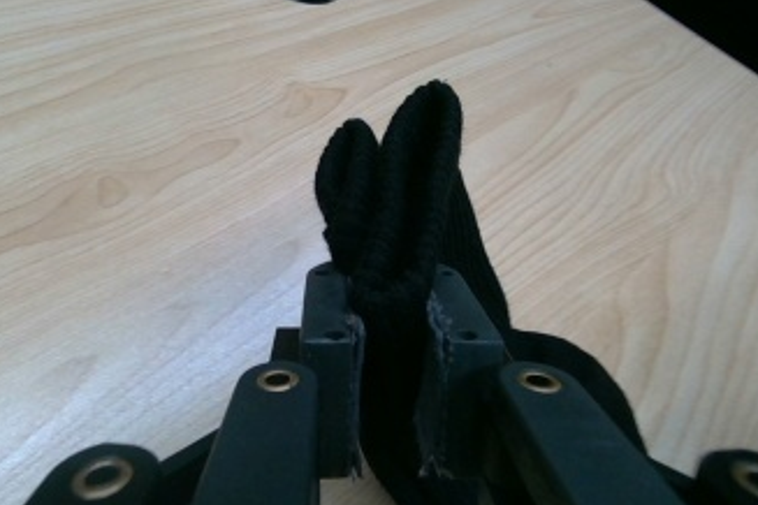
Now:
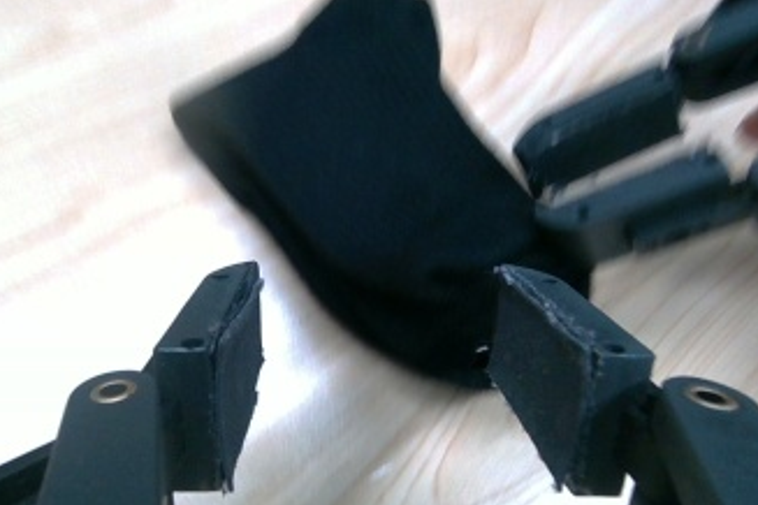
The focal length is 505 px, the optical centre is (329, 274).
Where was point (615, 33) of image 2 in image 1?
[743, 267]
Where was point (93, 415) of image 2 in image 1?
on the gripper
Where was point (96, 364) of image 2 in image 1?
out of view
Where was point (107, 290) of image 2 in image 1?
out of view
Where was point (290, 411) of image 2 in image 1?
out of view
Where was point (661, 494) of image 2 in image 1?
on the gripper
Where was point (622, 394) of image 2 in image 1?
on the gripper
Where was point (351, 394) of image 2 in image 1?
out of view
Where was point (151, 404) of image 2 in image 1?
on the gripper
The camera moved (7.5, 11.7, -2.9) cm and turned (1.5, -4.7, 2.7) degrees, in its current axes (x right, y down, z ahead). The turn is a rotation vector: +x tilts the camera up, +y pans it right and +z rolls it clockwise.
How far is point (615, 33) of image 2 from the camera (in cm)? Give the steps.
Same point in image 1: (743, 267)
Lens distortion: small
Without the rotation = (743, 267) rotated by (-1.5, 4.7, -2.7) degrees = (817, 258)
Shift in y = 258 − 33 = 225 px
Pixels from centre = 258 − 274 = -16 px
Depth = (focal length × move down − pixels from centre × move ahead) ÷ shift = (505 × 11.7 − (-16) × (-2.9)) ÷ 225 = (5908.5 − 46.4) ÷ 225 = 5862.1 ÷ 225 = 26.1 cm
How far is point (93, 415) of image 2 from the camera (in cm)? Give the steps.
Same point in image 1: it moves with the camera, so can't triangulate
Depth by eye ≈ 6.2 cm
